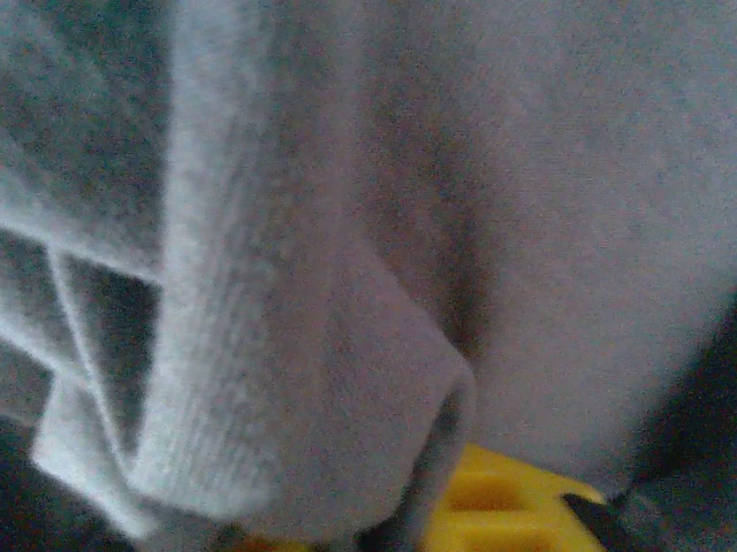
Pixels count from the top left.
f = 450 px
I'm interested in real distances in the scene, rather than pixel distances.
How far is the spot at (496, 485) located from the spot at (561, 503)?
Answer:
approx. 1.1 cm
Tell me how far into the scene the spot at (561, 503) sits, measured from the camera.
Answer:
approx. 6.1 cm
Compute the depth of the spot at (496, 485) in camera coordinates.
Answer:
approx. 7.0 cm
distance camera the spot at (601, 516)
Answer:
approx. 5.8 cm
